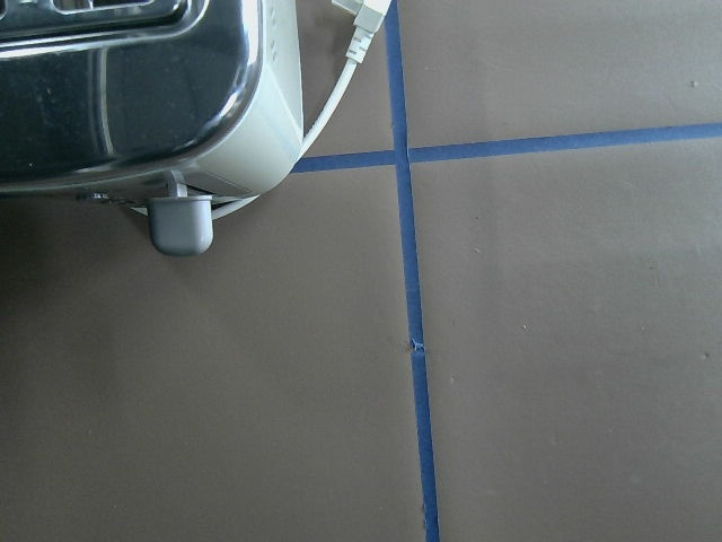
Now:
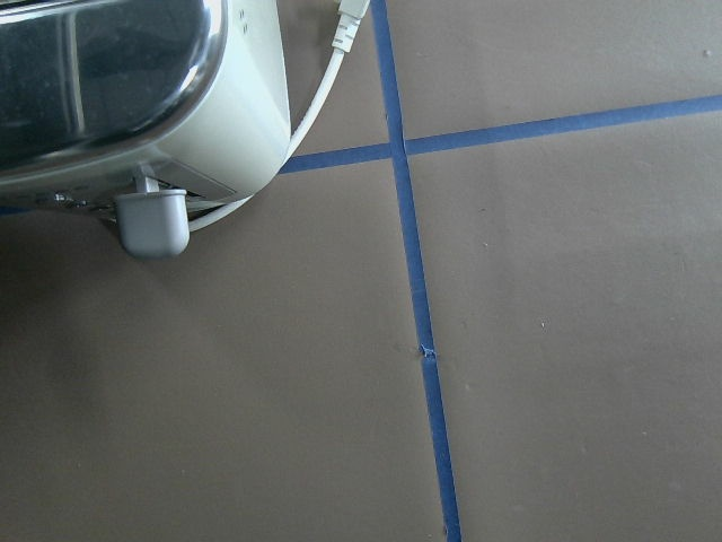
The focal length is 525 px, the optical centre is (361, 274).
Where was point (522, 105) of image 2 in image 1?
[520, 122]
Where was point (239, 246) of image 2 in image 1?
[249, 239]
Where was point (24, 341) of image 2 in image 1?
[42, 315]
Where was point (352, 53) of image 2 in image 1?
[364, 63]
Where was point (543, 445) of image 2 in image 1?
[517, 436]
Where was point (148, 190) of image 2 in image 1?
[178, 195]
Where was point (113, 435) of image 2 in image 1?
[122, 406]
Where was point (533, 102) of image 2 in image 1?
[529, 120]
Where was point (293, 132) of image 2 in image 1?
[305, 136]
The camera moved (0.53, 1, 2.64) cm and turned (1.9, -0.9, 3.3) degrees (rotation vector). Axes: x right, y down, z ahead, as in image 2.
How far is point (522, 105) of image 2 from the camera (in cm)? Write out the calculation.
Match in image 1: (520, 122)
Lens distortion: small
Corrected for the turn = (520, 122) rotated by (-1.9, 0.9, -3.3) degrees = (519, 131)
Disparity in y = 131 - 105 = 26 px
Pixels from centre = 131 - 274 = -143 px
Depth = (focal length · move down - pixels from centre · move ahead) / disparity = (525 · 1 - (-143) · 2.64) / 26 = (525 - (-377.52)) / 26 = 902.52 / 26 = 34.7 cm
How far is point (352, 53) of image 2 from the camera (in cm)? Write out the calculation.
Match in image 1: (364, 63)
Lens distortion: small
Corrected for the turn = (364, 63) rotated by (-1.9, 0.9, -3.3) degrees = (361, 83)
Disparity in y = 83 - 53 = 30 px
Pixels from centre = 83 - 274 = -191 px
Depth = (focal length · move down - pixels from centre · move ahead) / disparity = (525 · 1 - (-191) · 2.64) / 30 = (525 - (-504.24)) / 30 = 1029.24 / 30 = 34.3 cm
